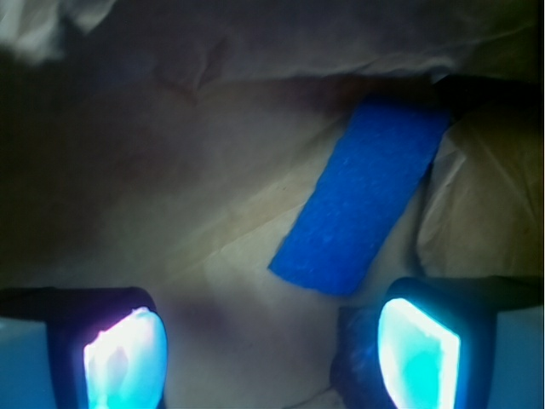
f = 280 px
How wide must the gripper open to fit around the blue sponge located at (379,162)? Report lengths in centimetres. 2.6 cm
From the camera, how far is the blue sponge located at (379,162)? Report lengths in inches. 3.4 in
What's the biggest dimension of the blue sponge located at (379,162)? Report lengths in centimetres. 6.7 cm
